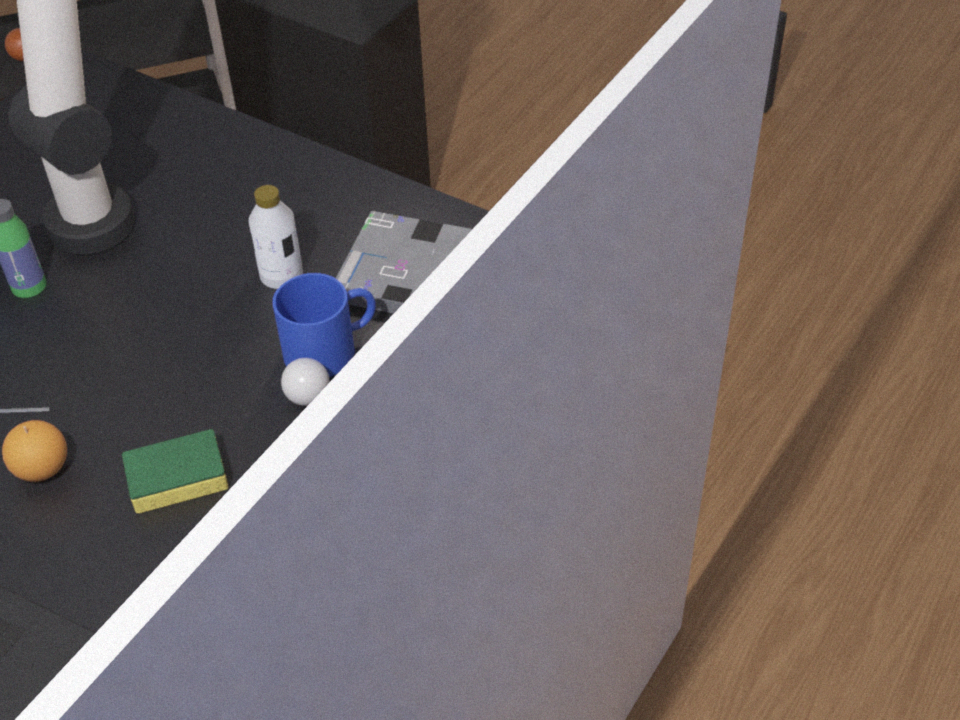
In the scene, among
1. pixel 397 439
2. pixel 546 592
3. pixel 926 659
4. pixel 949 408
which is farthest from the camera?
pixel 949 408

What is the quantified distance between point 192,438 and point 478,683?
43.3 centimetres

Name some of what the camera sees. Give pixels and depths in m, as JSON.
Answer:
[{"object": "ball", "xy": [304, 380], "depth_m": 1.562}, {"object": "mug", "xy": [315, 307], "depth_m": 1.661}]

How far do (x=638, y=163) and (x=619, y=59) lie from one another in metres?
2.30

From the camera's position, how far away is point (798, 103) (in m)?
3.27

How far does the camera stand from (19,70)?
7.767ft

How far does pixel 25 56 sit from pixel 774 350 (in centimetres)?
162.4

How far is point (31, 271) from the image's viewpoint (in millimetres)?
1718

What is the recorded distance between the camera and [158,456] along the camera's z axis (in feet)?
4.97

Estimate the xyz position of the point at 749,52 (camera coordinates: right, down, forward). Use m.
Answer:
(0.274, -0.313, 1.358)

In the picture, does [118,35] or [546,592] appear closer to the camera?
[546,592]

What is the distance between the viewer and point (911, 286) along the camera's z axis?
2828mm

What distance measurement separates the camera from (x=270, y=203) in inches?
65.07

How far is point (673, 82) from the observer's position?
1.20m

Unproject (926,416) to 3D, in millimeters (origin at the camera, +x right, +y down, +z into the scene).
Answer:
(864, 109, 2586)

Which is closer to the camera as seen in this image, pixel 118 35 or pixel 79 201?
pixel 79 201

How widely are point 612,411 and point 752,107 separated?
1.187ft

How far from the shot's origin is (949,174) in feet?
10.08
